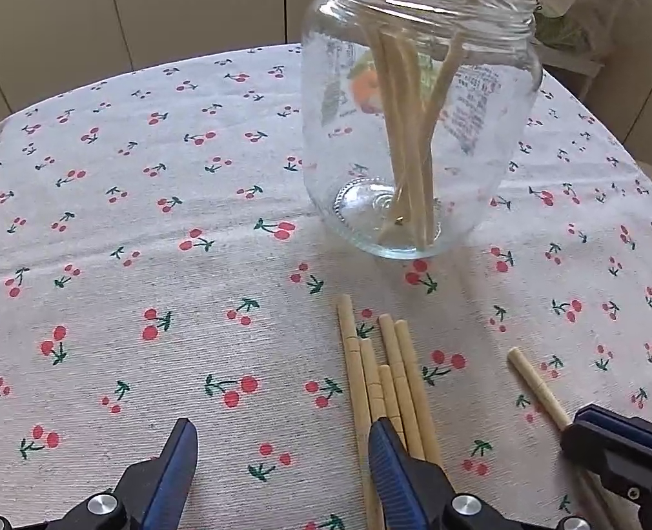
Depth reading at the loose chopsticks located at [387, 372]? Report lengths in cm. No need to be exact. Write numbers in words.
Fourteen centimetres.
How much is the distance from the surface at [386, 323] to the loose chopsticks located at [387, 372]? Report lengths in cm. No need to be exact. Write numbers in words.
Two centimetres.
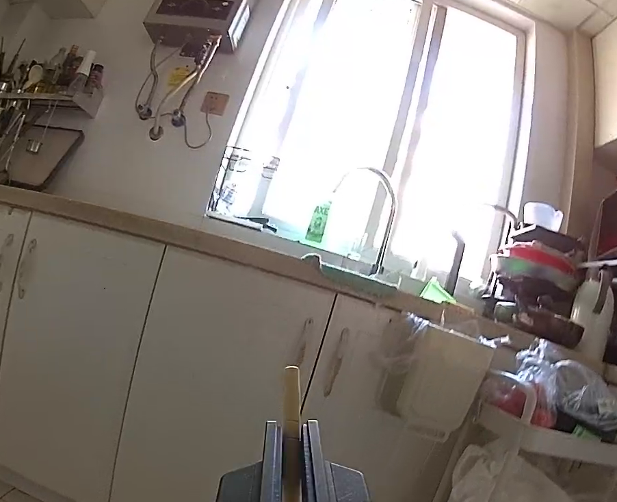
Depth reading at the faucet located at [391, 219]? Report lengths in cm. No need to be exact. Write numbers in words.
One hundred forty-four centimetres.
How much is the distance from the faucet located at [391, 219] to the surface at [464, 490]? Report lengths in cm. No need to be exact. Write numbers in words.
Ninety-six centimetres.
